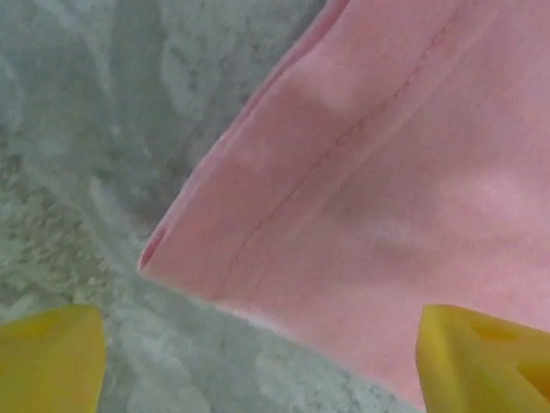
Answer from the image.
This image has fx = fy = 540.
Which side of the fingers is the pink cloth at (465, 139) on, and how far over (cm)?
For the pink cloth at (465, 139): 3.7 cm to the right.
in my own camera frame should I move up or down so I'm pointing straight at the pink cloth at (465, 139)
Looks like up.
